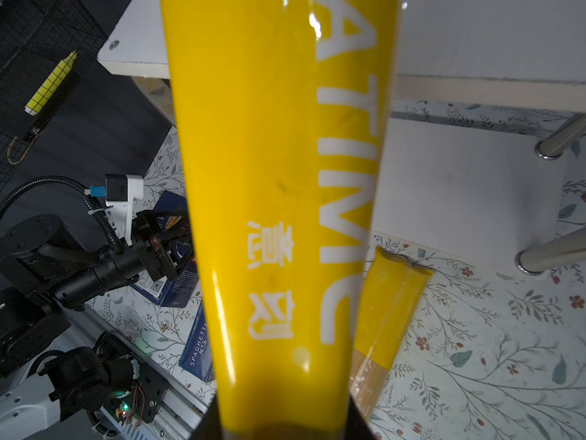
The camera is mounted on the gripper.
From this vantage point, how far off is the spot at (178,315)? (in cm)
Approx. 51.6cm
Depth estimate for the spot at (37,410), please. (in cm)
Approx. 34.1cm
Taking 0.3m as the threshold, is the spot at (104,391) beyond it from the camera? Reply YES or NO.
YES
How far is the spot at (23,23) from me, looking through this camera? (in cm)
Approx. 42.5cm
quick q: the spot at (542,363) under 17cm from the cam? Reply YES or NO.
NO
